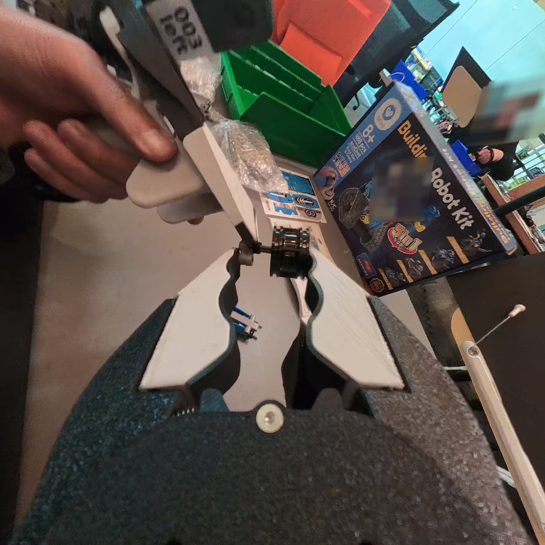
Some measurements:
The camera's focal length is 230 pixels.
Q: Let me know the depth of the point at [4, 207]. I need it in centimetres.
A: 19.8 centimetres
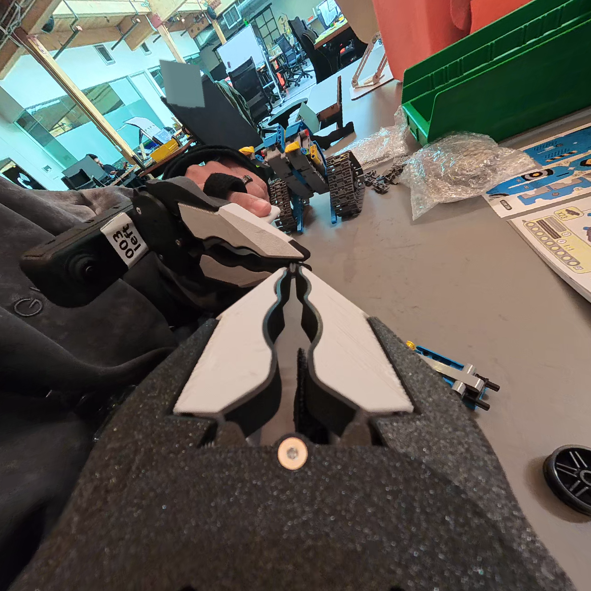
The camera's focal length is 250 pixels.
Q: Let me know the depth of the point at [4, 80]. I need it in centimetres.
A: 409.4 centimetres
